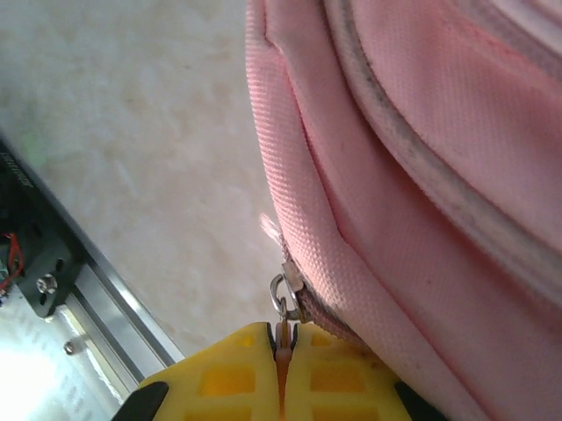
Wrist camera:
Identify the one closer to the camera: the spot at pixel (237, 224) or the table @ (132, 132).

The spot at pixel (237, 224)

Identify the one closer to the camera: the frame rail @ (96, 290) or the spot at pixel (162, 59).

The spot at pixel (162, 59)

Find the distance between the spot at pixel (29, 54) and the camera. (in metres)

~0.256 m

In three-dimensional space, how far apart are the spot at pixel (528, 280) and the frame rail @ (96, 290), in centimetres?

~24.7 cm

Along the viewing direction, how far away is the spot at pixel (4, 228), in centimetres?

~25.5 cm

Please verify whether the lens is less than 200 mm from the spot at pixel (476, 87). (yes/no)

Yes

